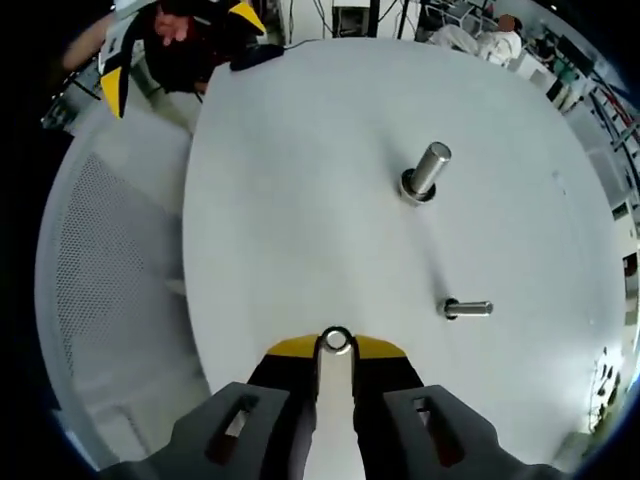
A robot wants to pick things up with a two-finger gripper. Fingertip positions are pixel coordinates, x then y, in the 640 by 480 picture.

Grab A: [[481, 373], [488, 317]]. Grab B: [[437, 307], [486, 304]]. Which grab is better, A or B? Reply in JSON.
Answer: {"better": "B", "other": "misses"}

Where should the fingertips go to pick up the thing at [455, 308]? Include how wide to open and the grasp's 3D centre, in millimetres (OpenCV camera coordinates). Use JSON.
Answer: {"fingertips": [[440, 330], [483, 288]], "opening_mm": 50, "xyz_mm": [100, 47, 128]}

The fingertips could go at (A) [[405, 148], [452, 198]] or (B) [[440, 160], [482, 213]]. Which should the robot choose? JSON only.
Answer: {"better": "A", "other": "slips"}

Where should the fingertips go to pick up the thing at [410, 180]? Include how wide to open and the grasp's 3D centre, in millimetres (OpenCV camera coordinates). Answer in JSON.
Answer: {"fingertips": [[393, 155], [455, 197]], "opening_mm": 60, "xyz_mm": [77, -55, 150]}

